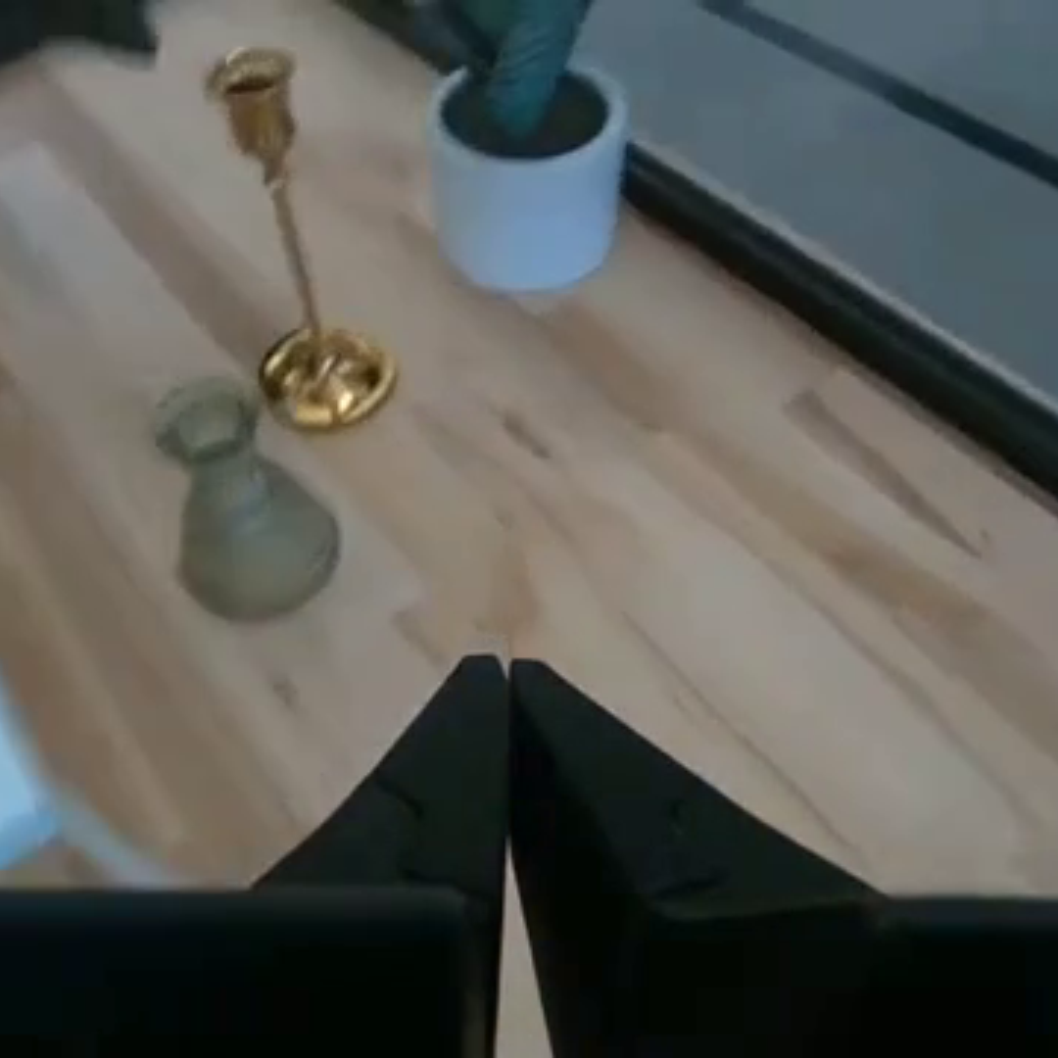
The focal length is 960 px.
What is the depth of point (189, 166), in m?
0.58
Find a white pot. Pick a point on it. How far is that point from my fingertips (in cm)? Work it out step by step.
Where the fingertips would meet: at (508, 697), depth ≈ 10.9 cm
White pot: at (521, 207), depth ≈ 44.6 cm
Forward = object depth − fingertip depth = 44.6 − 10.9 = 33.7 cm
Right of the fingertips ≈ 3.9 cm
Down from the fingertips ≈ -17.2 cm
Total distance = √(forward² + right² + down²) = √(33.7² + 3.9² + (-17.2)²) = 38.0 cm
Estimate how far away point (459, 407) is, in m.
0.45
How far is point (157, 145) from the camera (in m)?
0.59
